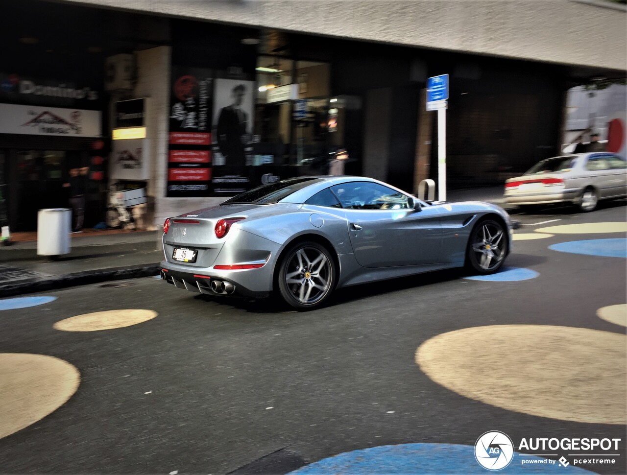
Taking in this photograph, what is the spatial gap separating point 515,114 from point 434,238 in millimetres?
16847

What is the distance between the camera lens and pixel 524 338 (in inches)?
201

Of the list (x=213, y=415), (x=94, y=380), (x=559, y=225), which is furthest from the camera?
(x=559, y=225)

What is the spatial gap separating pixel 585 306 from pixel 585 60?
1843 centimetres

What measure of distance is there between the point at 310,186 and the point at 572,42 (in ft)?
59.0

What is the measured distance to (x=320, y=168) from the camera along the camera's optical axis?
1747cm

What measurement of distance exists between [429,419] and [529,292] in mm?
3798

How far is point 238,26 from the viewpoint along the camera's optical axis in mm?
13992

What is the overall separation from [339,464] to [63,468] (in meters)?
1.42

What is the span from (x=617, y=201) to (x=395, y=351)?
1531 cm

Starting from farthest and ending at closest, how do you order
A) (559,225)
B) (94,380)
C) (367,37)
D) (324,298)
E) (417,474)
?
(367,37) → (559,225) → (324,298) → (94,380) → (417,474)

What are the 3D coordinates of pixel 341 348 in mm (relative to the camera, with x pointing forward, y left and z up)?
(5016, -232, -916)

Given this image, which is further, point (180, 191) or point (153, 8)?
point (180, 191)

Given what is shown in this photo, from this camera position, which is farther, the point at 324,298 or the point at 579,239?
the point at 579,239

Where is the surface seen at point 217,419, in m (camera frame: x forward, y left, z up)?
(3.66, 0.58, -1.10)

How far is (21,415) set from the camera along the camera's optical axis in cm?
383

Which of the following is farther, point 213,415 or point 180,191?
point 180,191

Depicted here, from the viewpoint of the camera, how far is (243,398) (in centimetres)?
398

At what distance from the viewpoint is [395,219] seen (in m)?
7.12

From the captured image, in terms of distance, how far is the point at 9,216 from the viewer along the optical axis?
14773 mm

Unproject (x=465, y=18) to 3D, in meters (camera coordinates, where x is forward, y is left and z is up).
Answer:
(18.00, -4.47, 6.45)

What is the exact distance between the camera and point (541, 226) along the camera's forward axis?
43.0 feet

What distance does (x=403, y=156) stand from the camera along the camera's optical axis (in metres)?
19.4
